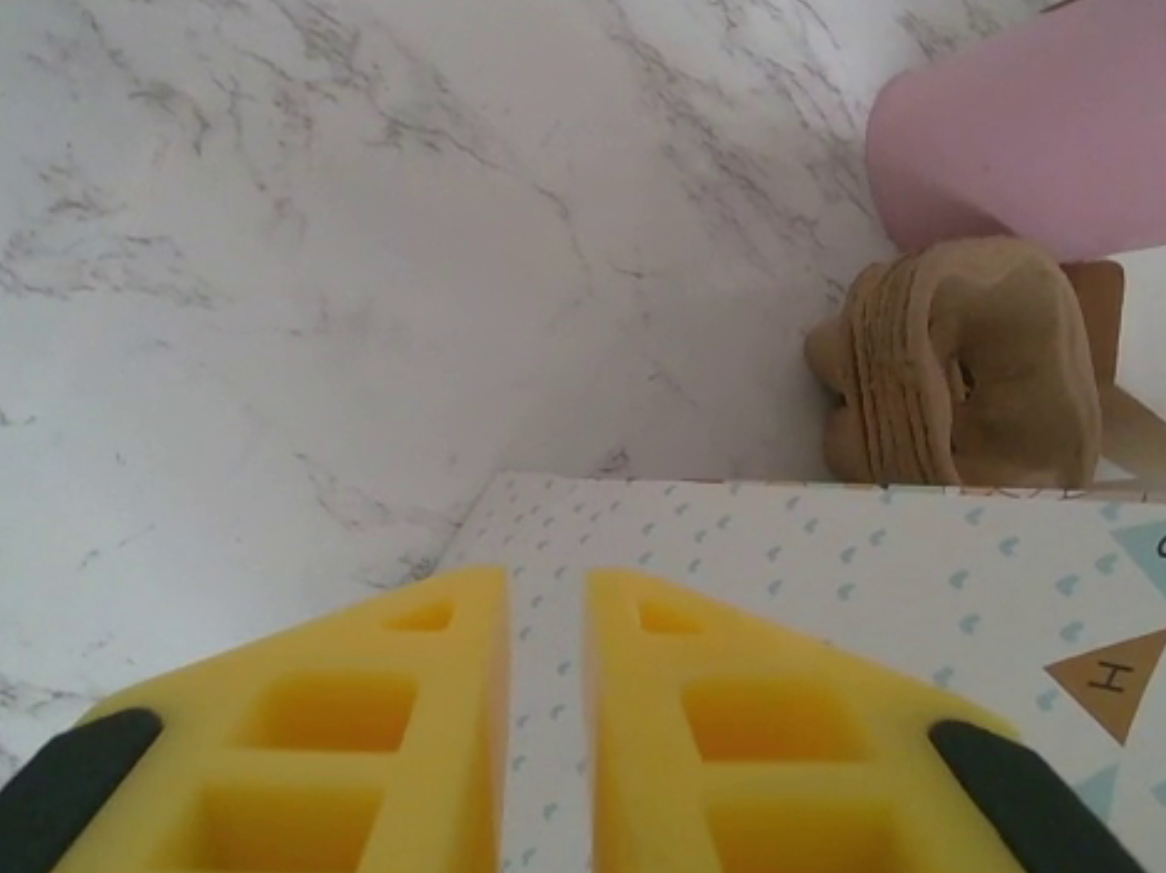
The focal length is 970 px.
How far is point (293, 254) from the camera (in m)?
0.30
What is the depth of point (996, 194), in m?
0.40
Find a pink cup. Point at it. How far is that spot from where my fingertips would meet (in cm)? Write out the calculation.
Where the fingertips would meet: at (549, 620), depth ≈ 9.5 cm
Pink cup: at (1097, 132), depth ≈ 35.2 cm
Ahead = object depth - fingertip depth = 35.2 - 9.5 = 25.7 cm
Right of the fingertips ≈ 20.4 cm
Down from the fingertips ≈ -9.8 cm
Distance = √(ahead² + right² + down²) = √(25.7² + 20.4² + (-9.8)²) = 34.2 cm
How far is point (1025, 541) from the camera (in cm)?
15.6
